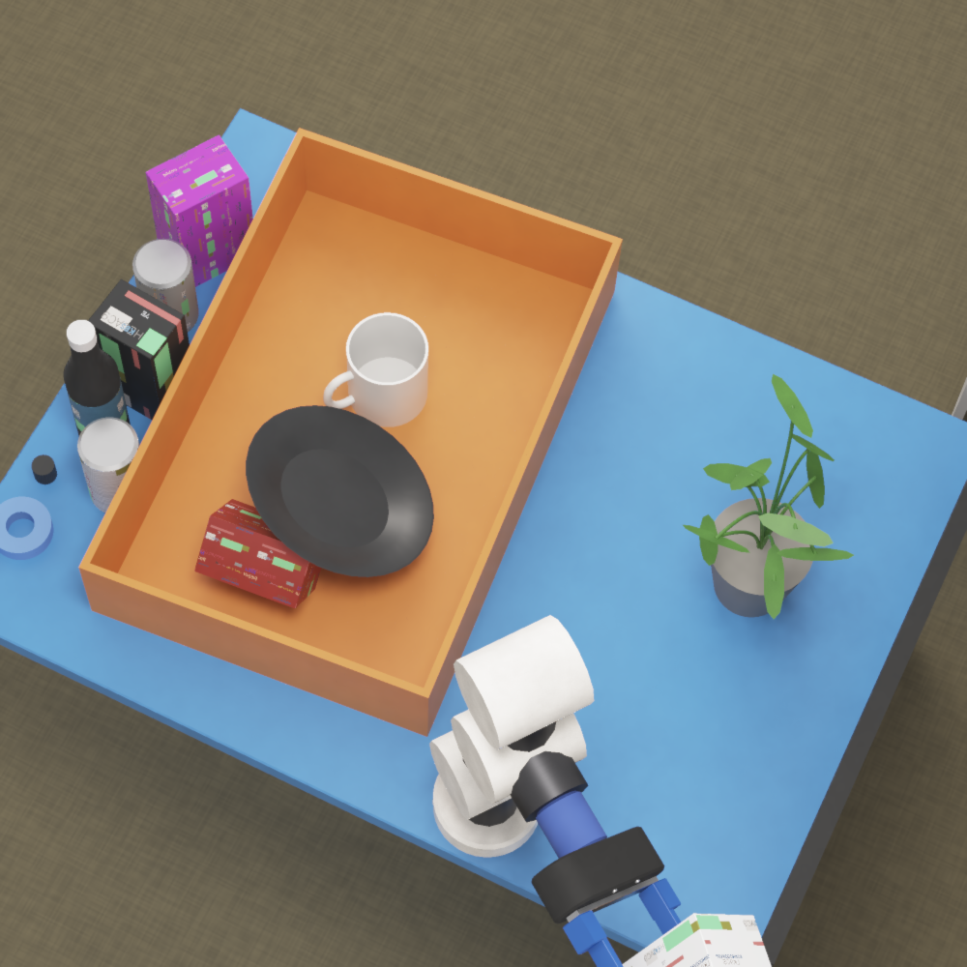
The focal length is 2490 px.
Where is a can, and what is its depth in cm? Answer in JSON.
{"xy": [106, 457], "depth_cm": 270.0}
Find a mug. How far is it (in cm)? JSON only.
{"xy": [384, 370], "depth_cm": 288.6}
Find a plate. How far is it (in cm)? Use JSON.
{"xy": [339, 490], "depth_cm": 275.7}
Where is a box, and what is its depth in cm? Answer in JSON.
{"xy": [253, 557], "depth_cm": 269.4}
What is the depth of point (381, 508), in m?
2.770
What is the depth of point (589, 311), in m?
2.798
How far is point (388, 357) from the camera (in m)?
2.894
